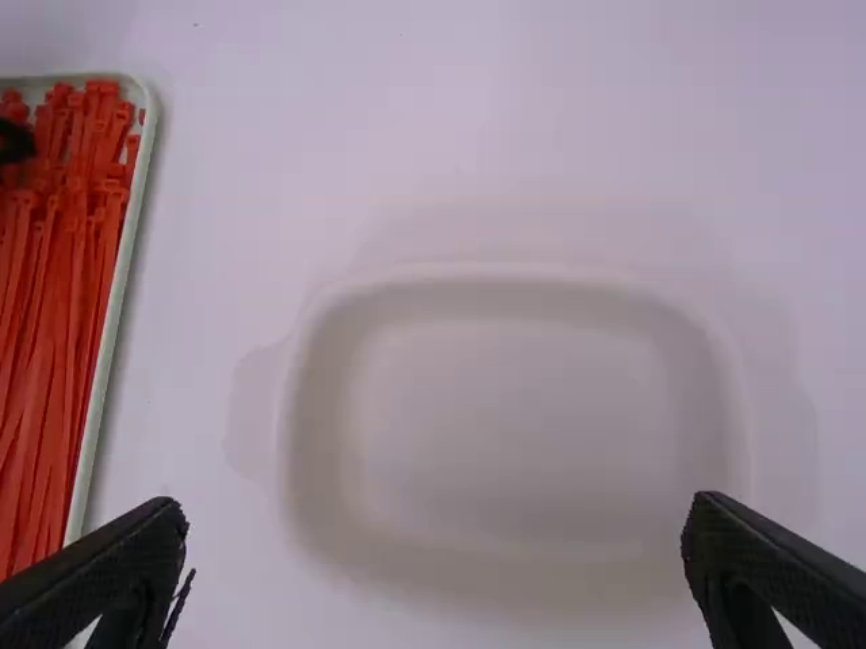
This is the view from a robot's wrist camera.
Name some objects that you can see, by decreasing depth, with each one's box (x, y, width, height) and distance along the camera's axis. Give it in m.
white tray: [0, 72, 158, 473], 0.345 m
red zip tie: [68, 92, 17, 82], 0.327 m
red zip tie: [124, 134, 17, 54], 0.319 m
red zip tie: [66, 218, 23, 258], 0.294 m
red zip tie: [46, 256, 31, 274], 0.281 m
white plastic container: [283, 264, 465, 347], 0.252 m

